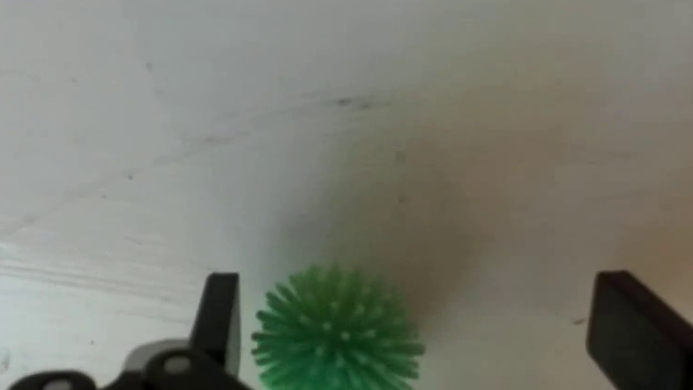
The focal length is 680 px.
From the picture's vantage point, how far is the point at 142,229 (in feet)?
0.570

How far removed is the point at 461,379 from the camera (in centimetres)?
18.3

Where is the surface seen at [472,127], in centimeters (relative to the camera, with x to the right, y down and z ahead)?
(3.1, -1.7, 17.2)

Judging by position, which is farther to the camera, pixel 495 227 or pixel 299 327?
pixel 495 227

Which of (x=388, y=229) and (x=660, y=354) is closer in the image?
(x=660, y=354)

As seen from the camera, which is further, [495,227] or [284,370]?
[495,227]

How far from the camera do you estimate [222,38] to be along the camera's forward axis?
0.545 feet

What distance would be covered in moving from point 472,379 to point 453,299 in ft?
0.075

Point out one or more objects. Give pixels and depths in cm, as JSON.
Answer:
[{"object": "white countertop", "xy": [17, 101], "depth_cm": 16.7}]

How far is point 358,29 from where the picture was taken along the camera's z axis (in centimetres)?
16.7

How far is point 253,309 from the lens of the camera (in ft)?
0.586

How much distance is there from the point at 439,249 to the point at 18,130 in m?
0.112

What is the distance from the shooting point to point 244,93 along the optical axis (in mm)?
169

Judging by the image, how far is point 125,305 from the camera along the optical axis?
17.7 cm

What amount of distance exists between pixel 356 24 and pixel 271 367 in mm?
84

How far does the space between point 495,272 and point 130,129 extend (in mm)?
100

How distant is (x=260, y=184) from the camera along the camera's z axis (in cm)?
17.3

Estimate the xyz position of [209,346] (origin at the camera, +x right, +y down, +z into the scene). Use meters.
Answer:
(-0.026, 0.028, 0.124)
